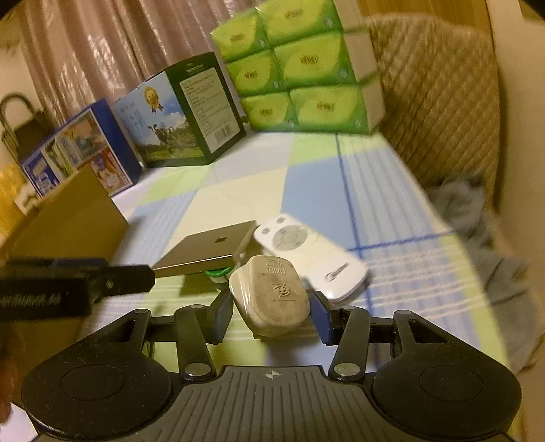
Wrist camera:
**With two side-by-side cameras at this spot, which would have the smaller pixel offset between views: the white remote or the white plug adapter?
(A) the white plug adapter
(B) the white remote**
B

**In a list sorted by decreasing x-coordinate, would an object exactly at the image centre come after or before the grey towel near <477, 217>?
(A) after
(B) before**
A

